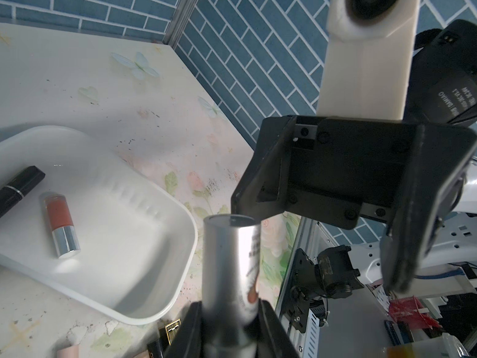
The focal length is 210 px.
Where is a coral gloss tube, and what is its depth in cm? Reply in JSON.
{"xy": [56, 206], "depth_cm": 25.4}
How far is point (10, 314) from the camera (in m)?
0.21
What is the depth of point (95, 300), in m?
0.26
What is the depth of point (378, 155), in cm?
11.6
